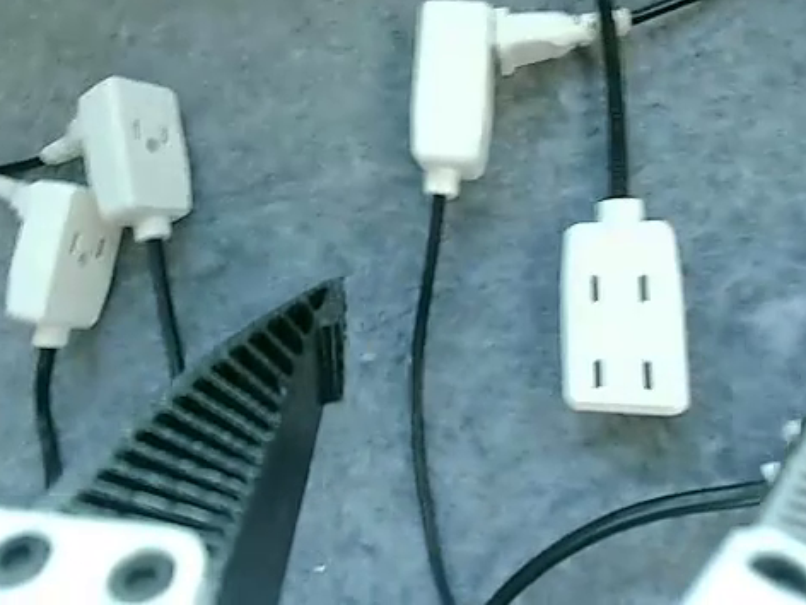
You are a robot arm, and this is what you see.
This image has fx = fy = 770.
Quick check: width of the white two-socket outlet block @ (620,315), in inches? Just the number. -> 1.3
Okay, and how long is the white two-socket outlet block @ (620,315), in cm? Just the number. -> 6.0
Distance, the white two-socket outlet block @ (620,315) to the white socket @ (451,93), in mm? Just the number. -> 84
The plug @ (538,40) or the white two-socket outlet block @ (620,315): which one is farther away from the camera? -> plug
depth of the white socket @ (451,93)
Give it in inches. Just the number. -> 9.6
